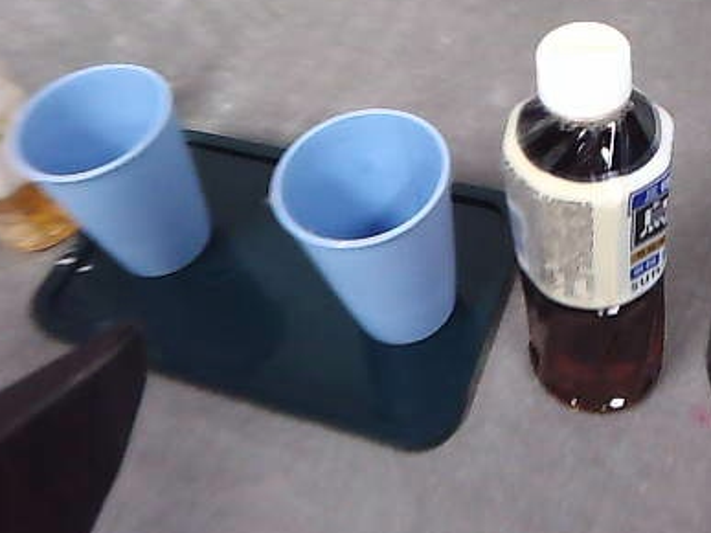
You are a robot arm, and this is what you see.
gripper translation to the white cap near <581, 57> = right: 1.9 inches; up: 0.1 inches; forward: 6.0 inches
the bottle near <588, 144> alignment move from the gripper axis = right: 2.1 inches; down: 1.1 inches
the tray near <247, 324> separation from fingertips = 13.9 inches
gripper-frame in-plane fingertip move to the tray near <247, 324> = left: 3.9 inches; down: 7.2 inches
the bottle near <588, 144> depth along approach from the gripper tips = 6.1 inches
